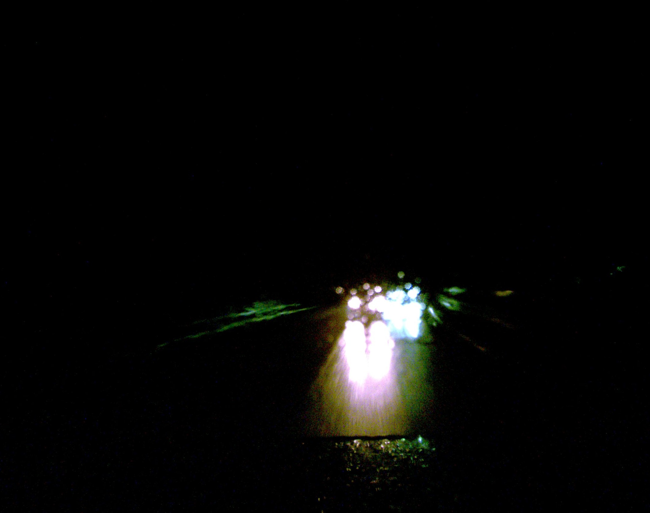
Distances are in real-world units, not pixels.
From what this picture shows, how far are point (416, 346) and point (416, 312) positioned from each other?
9.01 m

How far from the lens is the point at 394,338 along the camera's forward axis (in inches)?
362

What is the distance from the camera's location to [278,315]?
16.2 meters

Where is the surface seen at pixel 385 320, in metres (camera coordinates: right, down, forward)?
(2.82, 2.98, 13.66)

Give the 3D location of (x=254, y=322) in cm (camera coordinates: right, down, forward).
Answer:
(-323, 299, 1371)

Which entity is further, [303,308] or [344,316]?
[303,308]

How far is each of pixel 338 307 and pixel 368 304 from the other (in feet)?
20.5

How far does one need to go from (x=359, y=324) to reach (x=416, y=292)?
1656 centimetres

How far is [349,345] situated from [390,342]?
48.9 inches

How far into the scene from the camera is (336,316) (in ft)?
50.2

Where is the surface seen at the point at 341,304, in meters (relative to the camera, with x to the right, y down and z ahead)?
(1.43, 4.05, 25.57)

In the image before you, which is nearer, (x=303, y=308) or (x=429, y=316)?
(x=429, y=316)

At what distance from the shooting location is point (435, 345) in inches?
308

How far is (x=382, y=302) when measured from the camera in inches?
601

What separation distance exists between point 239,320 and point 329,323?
15.5 feet

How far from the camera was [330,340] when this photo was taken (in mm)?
8776

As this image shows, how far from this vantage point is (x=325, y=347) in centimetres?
795

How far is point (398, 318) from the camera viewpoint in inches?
564

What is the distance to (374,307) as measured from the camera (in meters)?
15.0

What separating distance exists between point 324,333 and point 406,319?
520 cm
